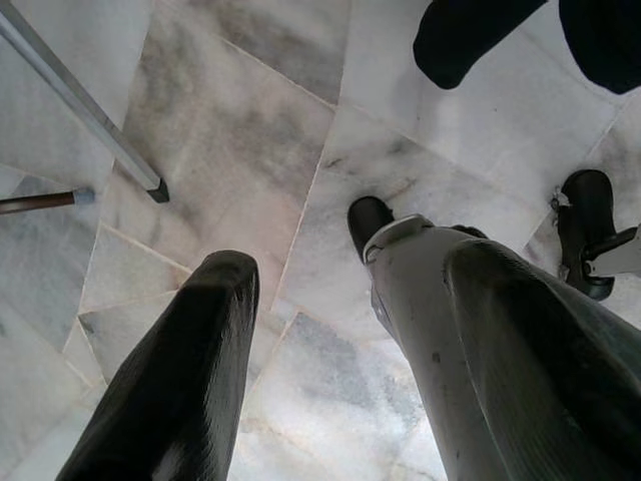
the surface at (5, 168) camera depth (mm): 659
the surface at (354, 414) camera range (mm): 671
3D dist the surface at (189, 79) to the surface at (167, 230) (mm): 237
